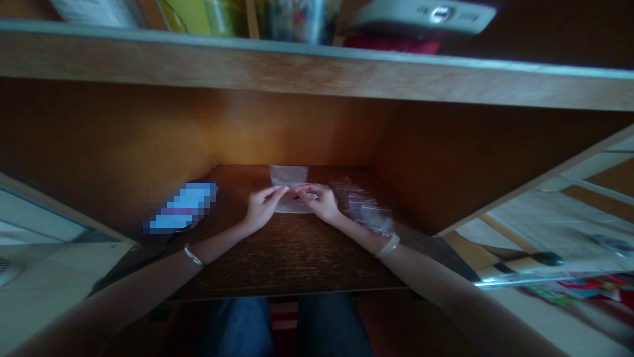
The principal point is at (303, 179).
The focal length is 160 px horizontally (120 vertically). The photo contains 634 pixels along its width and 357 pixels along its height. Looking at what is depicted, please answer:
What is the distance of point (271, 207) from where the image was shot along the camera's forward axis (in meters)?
0.315

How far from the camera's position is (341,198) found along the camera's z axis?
422mm

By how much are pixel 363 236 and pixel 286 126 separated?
1.396 ft

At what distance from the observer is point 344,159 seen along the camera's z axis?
1.842 feet

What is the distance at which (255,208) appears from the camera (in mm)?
304

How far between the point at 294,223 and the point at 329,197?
0.366 ft

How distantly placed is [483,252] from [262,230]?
0.586 meters

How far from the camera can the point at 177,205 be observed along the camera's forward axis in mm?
323

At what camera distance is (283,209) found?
1.267 ft

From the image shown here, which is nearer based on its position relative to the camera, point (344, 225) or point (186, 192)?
point (344, 225)

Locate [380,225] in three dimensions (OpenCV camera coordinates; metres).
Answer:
(0.171, 0.134, 0.350)

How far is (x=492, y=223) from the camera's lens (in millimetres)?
405

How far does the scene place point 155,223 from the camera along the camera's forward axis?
0.961ft

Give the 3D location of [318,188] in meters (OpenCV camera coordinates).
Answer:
(0.033, 0.025, 0.338)

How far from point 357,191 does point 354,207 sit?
0.072 metres

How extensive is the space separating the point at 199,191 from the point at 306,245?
28.3cm

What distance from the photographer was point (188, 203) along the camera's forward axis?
33.8 centimetres

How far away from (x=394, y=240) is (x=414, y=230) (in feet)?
0.425

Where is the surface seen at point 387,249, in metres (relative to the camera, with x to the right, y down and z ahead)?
(0.140, 0.153, 0.260)
